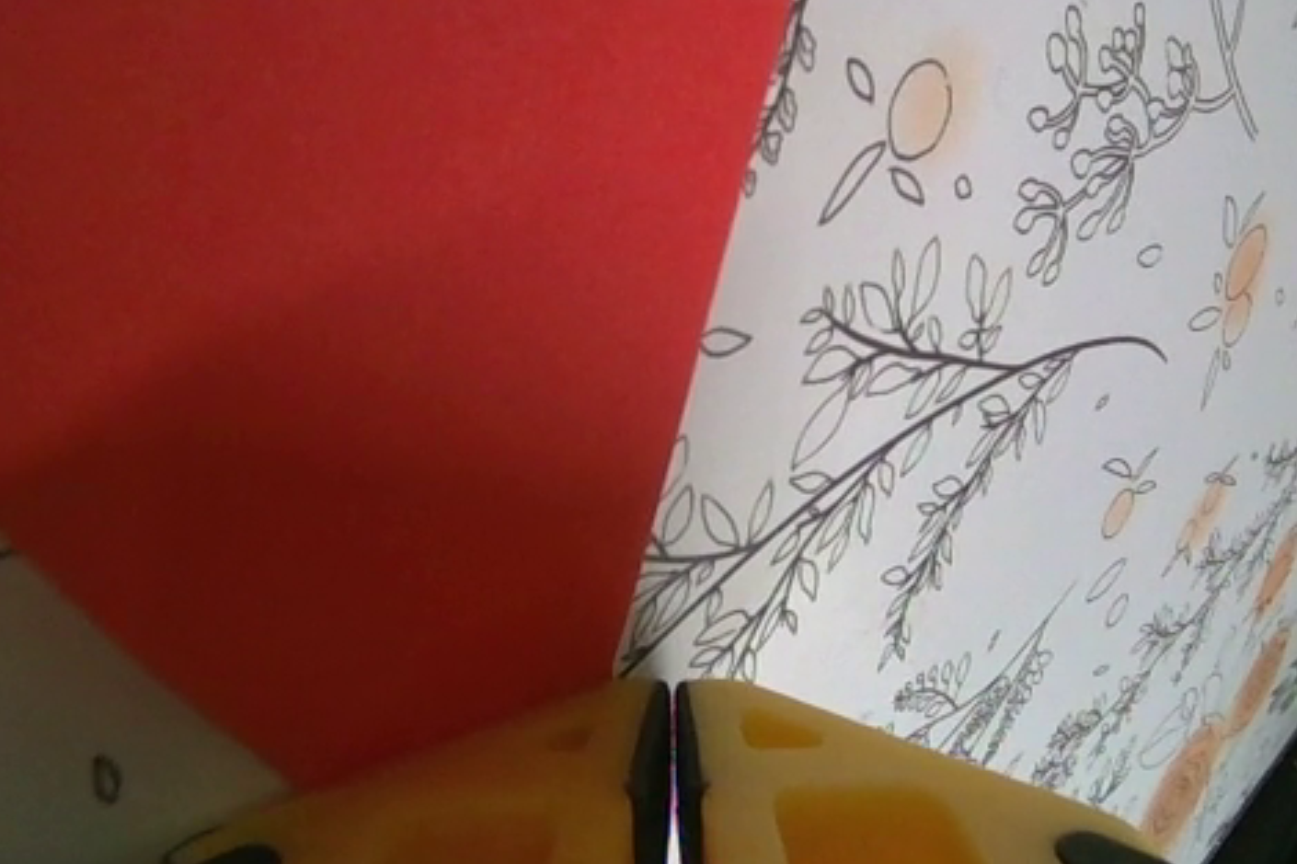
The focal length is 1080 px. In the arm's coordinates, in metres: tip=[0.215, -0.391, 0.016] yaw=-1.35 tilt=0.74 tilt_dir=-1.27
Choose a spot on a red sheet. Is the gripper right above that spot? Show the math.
Red sheet: at (263, 51)
Spot straight below the gripper: (655, 716)
Error right in the picture ≈ -0.026 m
Error up in the picture ≈ 0.060 m
Picture right, in the arm's axes = (cos(yaw), sin(yaw)) = (cos(-1.35), sin(-1.35)) = (0.219, -0.976)
Picture up, in the arm's axes = (-sin(yaw), cos(yaw)) = (0.976, 0.219)
Move = error right × picture right + error up × picture up = -0.026 × (0.219, -0.976) + 0.060 × (0.976, 0.219) = (0.053, 0.039) m
New position = tip + move = (0.215, -0.391) + (0.053, 0.039) = (0.268, -0.352) m
Length of the move = √(0.053² + 0.039²) = 0.066 m
Lined up (within 0.02 m)? 0.066 ≥ 0.02, so no
